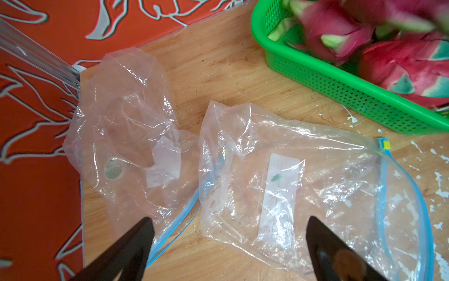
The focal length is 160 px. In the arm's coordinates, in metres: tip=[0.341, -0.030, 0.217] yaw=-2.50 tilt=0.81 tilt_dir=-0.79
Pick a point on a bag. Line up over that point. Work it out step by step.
Bag: at (283, 171)
Spot straight below the gripper: (243, 204)
Offset right in the picture ≈ 0.073 m
Offset up in the picture ≈ 0.053 m
Picture right, in the arm's axes = (cos(yaw), sin(yaw)) = (cos(-2.50), sin(-2.50)) = (-0.801, -0.598)
Picture up, in the arm's axes = (-sin(yaw), cos(yaw)) = (0.598, -0.801)
Move = offset right × picture right + offset up × picture up = 0.073 × (-0.801, -0.598) + 0.053 × (0.598, -0.801) = (-0.027, -0.086) m
Goal = tip + move = (0.341, -0.030) + (-0.027, -0.086) = (0.314, -0.116) m
Distance to move = √((-0.027)² + (-0.086)²) = 0.090 m
Lined up to begin with (within 0.02 m)? 0.090 ≥ 0.02, so no
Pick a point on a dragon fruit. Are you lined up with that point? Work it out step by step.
Dragon fruit: at (406, 66)
Spot straight below the gripper: (243, 204)
Offset right in the picture ≈ 0.235 m
Offset up in the picture ≈ 0.170 m
Picture right, in the arm's axes = (cos(yaw), sin(yaw)) = (cos(-2.50), sin(-2.50)) = (-0.801, -0.598)
Picture up, in the arm's axes = (-sin(yaw), cos(yaw)) = (0.598, -0.801)
Move = offset right × picture right + offset up × picture up = 0.235 × (-0.801, -0.598) + 0.170 × (0.598, -0.801) = (-0.087, -0.277) m
Goal = tip + move = (0.341, -0.030) + (-0.087, -0.277) = (0.254, -0.307) m
Distance to move = √((-0.087)² + (-0.277)²) = 0.290 m
Lined up (within 0.02 m)? 0.290 ≥ 0.02, so no
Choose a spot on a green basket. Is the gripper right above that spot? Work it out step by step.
Green basket: at (398, 108)
Spot straight below the gripper: (243, 204)
Offset right in the picture ≈ 0.213 m
Offset up in the picture ≈ 0.114 m
Picture right, in the arm's axes = (cos(yaw), sin(yaw)) = (cos(-2.50), sin(-2.50)) = (-0.801, -0.598)
Picture up, in the arm's axes = (-sin(yaw), cos(yaw)) = (0.598, -0.801)
Move = offset right × picture right + offset up × picture up = 0.213 × (-0.801, -0.598) + 0.114 × (0.598, -0.801) = (-0.102, -0.219) m
Goal = tip + move = (0.341, -0.030) + (-0.102, -0.219) = (0.239, -0.249) m
Distance to move = √((-0.102)² + (-0.219)²) = 0.242 m
Lined up (within 0.02 m)? 0.242 ≥ 0.02, so no
